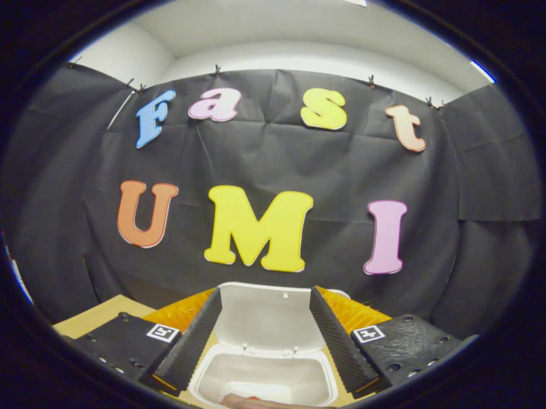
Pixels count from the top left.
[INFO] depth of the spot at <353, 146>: 0.616 m
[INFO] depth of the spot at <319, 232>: 0.587 m
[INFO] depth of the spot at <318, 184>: 0.607 m
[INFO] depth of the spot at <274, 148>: 0.628 m
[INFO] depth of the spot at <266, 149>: 0.627 m
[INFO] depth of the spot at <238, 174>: 0.615 m
